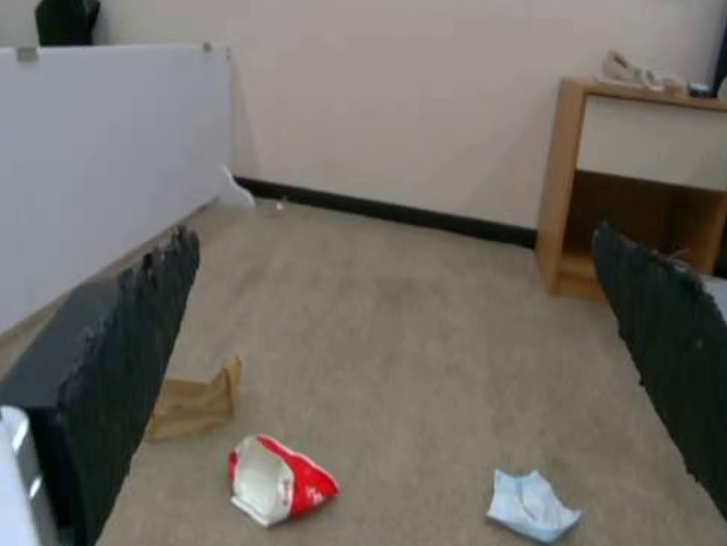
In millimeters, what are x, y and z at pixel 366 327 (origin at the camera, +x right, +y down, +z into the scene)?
(9, 94, 1147)

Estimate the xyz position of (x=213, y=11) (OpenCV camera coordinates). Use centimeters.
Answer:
(-53.4, -70.2, 169.6)

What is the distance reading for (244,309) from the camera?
1.16m

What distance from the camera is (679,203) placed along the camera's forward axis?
1.39 metres

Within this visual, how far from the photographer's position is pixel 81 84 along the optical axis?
3.456ft

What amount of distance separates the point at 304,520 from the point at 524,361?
60.9 cm

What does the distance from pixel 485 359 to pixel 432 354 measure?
0.12 m

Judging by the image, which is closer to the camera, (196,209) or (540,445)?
(540,445)

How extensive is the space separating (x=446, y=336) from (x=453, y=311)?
4.58 inches

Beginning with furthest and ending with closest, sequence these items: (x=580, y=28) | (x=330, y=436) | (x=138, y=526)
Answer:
1. (x=580, y=28)
2. (x=330, y=436)
3. (x=138, y=526)

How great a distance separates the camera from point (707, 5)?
1381mm

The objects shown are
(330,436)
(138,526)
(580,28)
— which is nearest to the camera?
(138,526)

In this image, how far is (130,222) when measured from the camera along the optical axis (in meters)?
1.28

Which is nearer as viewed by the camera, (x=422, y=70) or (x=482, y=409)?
(x=482, y=409)

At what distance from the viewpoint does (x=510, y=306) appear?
51.31 inches

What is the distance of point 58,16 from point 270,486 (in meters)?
1.72

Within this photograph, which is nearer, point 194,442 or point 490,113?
point 194,442

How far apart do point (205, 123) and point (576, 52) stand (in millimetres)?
1202

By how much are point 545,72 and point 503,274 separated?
1.659ft

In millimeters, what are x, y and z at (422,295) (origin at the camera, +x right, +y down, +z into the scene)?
(160, 43, 1309)

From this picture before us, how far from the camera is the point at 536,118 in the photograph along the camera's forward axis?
156.0 cm

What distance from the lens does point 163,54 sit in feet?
4.38

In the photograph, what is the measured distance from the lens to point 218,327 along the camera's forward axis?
1081mm
